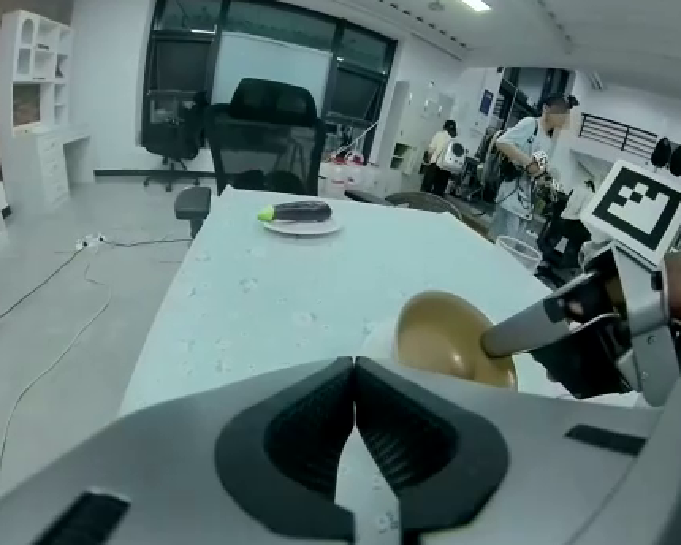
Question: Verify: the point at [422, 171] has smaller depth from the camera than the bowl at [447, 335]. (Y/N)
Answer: N.

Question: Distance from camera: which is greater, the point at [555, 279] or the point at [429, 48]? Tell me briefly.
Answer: The point at [429, 48], by depth.

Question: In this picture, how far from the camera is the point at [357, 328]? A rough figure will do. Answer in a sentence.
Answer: The camera is 27 cm from the point at [357, 328].

